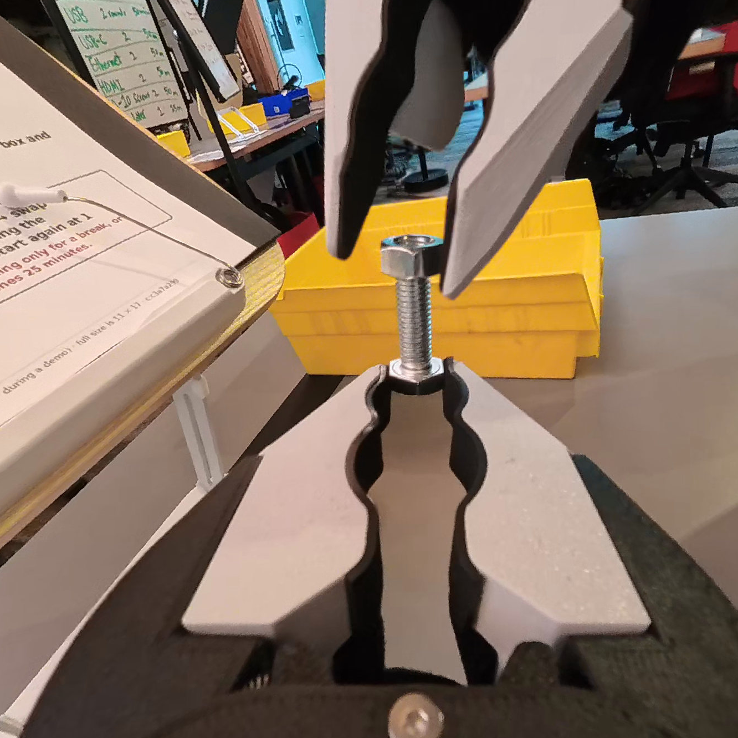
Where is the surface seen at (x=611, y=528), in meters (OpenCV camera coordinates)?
(0.042, 0.028, 0.070)

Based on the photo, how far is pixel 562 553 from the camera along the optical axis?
67 millimetres

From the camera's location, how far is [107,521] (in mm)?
376

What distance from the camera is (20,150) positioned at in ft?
0.77

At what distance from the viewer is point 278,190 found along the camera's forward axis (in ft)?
11.55

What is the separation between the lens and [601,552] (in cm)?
6.6

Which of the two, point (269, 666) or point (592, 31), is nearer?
point (269, 666)

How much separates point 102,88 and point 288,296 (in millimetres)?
906

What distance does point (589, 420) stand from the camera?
1.048ft

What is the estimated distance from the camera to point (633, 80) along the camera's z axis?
0.386 ft

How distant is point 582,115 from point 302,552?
0.354ft

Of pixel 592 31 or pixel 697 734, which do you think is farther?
pixel 592 31

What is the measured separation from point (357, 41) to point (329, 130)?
2.0 centimetres

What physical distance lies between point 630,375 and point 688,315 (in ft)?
0.35

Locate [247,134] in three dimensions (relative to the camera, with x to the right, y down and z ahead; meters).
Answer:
(-0.599, -1.180, 2.538)

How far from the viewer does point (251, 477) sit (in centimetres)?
9.0

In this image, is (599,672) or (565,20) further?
(565,20)
